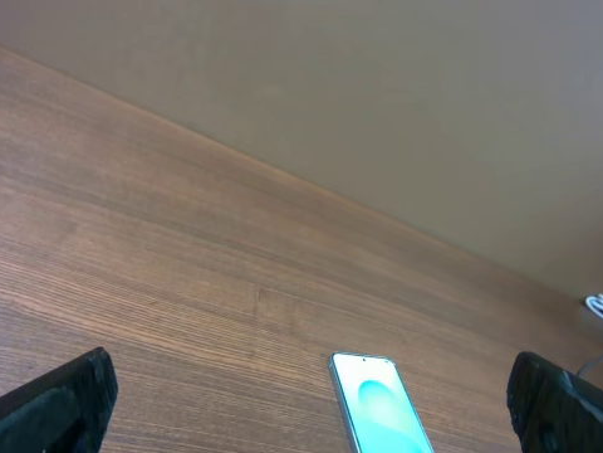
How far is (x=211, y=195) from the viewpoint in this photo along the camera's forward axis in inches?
18.78

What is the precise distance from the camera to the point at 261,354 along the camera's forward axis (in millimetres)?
323

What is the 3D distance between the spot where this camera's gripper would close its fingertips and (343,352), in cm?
27.7

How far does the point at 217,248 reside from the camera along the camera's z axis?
0.403 metres

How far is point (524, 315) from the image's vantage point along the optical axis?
2.055ft

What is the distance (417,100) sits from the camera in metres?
0.578

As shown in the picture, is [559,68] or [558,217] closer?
[559,68]

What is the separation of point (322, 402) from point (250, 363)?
63 millimetres

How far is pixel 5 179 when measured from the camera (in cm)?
34.6

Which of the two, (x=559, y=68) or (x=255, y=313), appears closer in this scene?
(x=255, y=313)

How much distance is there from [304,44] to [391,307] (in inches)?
13.90

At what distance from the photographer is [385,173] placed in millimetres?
640

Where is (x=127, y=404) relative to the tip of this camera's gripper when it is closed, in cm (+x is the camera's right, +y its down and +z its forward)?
(-10.7, 7.2, 15.0)

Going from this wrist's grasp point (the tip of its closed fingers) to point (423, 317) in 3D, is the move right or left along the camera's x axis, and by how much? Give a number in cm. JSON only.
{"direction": "right", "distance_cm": 14.4}

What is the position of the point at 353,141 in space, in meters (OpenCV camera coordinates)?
(0.079, -0.127, 0.609)

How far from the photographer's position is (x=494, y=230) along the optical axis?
711 millimetres

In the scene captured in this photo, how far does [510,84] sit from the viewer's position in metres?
0.571

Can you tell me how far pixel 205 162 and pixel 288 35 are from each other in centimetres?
19.6

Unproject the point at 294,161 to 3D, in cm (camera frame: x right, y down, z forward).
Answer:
(-1.0, -9.9, 62.3)

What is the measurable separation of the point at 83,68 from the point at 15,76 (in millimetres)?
81

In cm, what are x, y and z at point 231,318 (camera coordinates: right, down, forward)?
(-5.7, 7.6, 33.9)

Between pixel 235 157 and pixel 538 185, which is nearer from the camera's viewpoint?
pixel 235 157

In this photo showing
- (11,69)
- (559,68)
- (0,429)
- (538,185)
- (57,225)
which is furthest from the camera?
(538,185)

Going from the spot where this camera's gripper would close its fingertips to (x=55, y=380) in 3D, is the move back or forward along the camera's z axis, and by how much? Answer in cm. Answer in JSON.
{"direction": "back", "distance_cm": 1.9}

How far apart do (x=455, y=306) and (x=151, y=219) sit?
0.397 meters

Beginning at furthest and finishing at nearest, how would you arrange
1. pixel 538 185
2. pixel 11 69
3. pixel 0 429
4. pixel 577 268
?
pixel 577 268 > pixel 538 185 > pixel 11 69 > pixel 0 429
